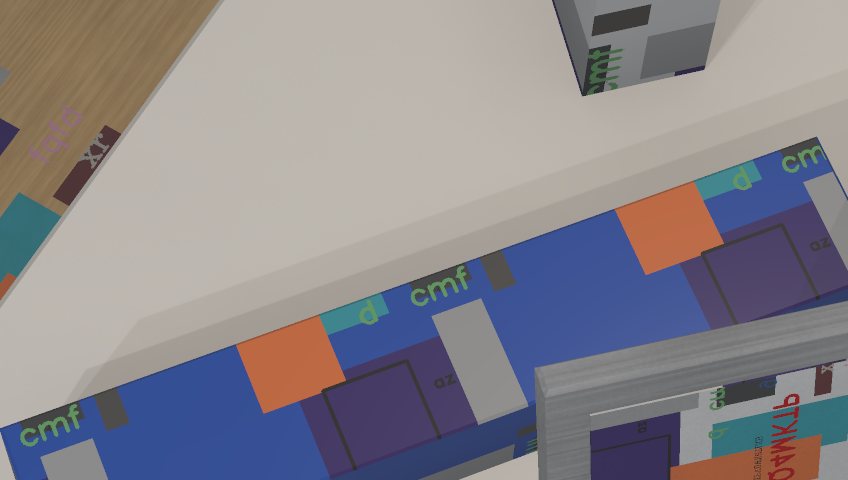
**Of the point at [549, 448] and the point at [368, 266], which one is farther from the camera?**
The point at [368, 266].

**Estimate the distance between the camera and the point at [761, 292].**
73.5cm.

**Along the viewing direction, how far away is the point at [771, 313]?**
73.2cm.

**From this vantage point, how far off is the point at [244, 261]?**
77.7cm.

